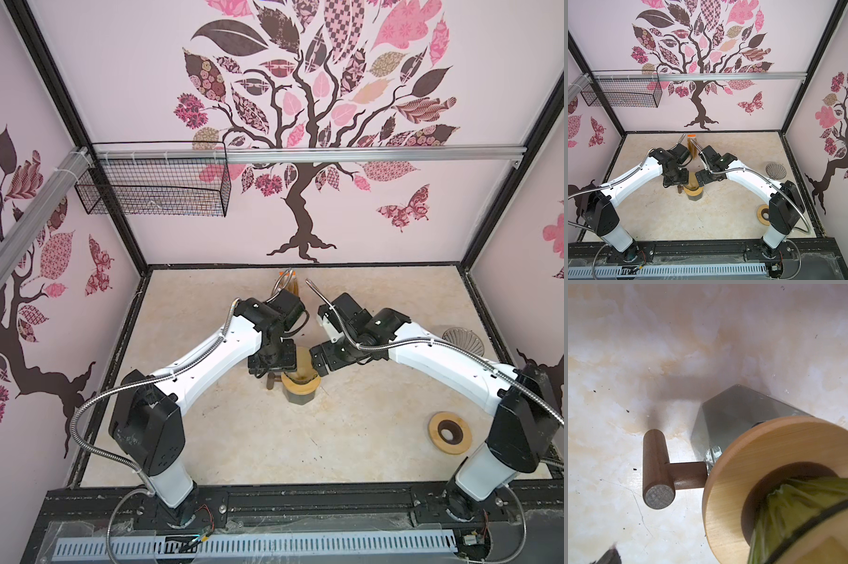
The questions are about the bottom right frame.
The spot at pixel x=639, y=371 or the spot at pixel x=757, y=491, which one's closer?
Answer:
It looks like the spot at pixel x=757, y=491 is nearer.
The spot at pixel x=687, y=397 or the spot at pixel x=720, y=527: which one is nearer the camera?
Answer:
Closer: the spot at pixel x=720, y=527
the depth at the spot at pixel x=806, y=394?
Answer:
I'd say 22.8 centimeters.
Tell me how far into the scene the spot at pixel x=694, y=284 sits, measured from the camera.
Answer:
It's roughly 18.8 centimeters from the lens.
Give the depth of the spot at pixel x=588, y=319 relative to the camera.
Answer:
The depth is 18.0 centimeters.
